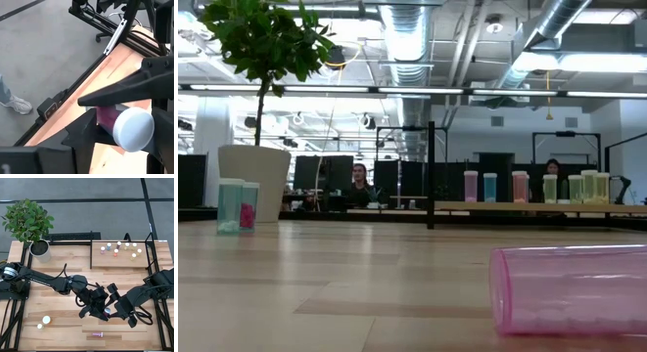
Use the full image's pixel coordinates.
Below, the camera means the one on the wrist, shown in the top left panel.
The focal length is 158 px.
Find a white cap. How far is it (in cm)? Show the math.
Position in the image: (134, 128)
Edges: (121, 147), (146, 110)
Size in the image = sqrt((146 - 121)^2 + (147 - 110)^2) = 45 px
Actual size: about 2.6 cm
Distance from the camera = focal length * actual size / size in the image = 158 * 2.6 / 45 = 9.1 cm
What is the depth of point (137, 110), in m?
0.094
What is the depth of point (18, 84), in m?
1.353
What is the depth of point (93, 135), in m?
0.090
